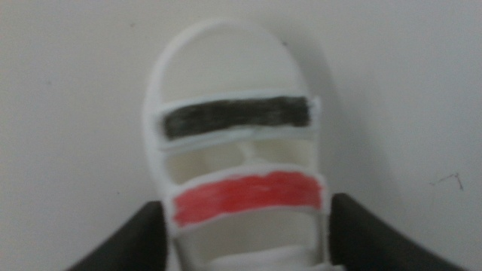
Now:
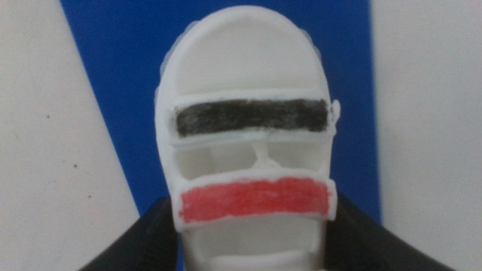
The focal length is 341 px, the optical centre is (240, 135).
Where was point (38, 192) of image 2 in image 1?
out of view
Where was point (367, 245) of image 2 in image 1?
on the gripper
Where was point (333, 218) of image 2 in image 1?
on the gripper
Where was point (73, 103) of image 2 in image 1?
out of view
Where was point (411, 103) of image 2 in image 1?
out of view
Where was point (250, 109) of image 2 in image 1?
moved
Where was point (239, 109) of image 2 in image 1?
moved
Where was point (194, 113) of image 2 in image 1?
moved
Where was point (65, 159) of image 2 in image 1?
out of view
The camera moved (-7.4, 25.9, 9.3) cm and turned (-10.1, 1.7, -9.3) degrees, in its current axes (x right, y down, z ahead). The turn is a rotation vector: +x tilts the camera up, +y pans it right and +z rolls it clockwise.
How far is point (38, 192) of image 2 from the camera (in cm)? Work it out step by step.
Match in image 1: out of view, so can't triangulate
Depth by eye ≈ 13.2 cm
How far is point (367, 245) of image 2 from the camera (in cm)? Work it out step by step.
Match in image 1: it moves with the camera, so can't triangulate
Depth by eye ≈ 8.3 cm
